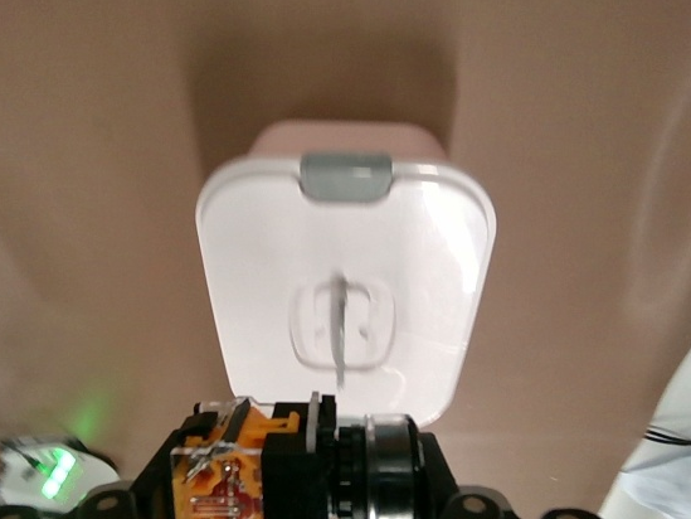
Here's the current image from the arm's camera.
The distance from the camera to the orange switch at (230, 491) is 121 millimeters.
Between point (4, 480) and point (213, 168), the lens is nearest to point (213, 168).
The distance from the camera to point (131, 310) is 657 millimeters.
